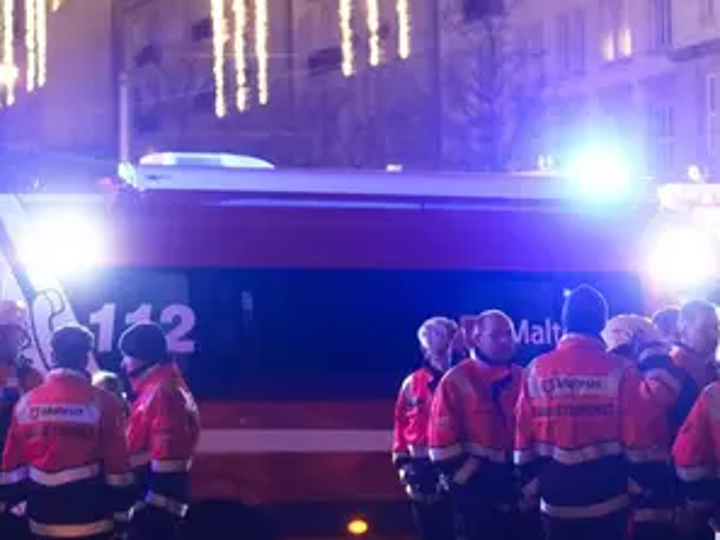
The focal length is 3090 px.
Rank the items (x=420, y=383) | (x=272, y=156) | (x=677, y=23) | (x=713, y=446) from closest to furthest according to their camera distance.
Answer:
1. (x=713, y=446)
2. (x=420, y=383)
3. (x=677, y=23)
4. (x=272, y=156)

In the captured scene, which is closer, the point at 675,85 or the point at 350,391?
the point at 350,391

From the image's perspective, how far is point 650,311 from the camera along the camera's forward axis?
19773mm

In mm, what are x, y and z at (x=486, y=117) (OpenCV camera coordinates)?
(2469, -2995, 60603)

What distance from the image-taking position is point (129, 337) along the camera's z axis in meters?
15.3

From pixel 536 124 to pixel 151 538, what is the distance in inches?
1889

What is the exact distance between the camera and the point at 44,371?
18142 millimetres

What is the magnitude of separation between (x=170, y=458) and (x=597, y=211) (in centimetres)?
545

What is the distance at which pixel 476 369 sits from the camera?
15.7 meters

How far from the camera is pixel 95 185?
19.0 metres

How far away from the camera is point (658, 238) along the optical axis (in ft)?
65.3

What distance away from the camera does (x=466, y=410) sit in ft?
51.2

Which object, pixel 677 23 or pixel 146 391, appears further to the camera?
pixel 677 23

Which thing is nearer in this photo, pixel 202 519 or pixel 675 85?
pixel 202 519

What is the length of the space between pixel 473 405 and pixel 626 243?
4375mm

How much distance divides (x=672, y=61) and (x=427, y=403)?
44.8 meters

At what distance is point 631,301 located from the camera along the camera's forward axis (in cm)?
1970

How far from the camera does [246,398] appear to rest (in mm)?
18471

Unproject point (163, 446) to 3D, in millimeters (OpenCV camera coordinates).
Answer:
(-956, 863, 15154)

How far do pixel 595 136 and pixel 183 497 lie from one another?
48.2 metres

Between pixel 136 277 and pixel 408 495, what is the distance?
214 centimetres

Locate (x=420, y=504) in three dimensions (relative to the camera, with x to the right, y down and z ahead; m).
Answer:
(0.32, 1.26, 16.56)

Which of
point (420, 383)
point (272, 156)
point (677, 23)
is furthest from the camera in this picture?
point (272, 156)
